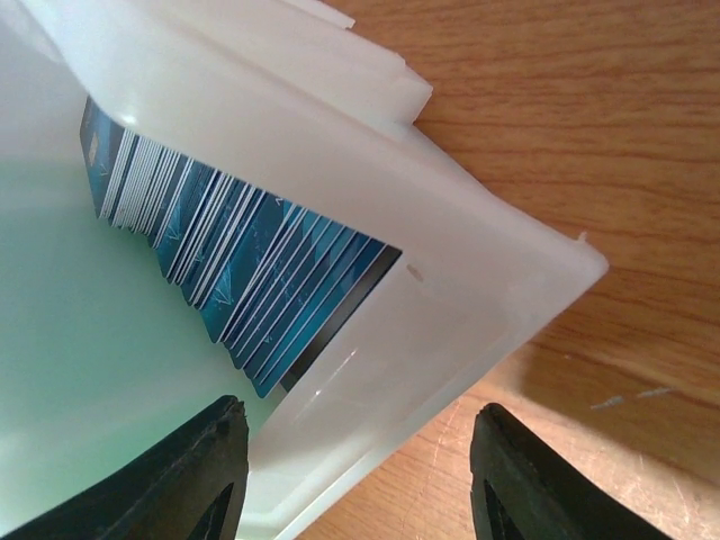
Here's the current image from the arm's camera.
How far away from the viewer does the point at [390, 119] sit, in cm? 10.6
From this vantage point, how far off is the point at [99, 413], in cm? 13.1
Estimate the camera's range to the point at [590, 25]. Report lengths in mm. 83
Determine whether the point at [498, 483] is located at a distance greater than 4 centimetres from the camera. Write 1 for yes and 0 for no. 1
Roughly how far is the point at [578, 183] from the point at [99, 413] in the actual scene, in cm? 14.4
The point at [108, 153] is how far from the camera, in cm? 16.5
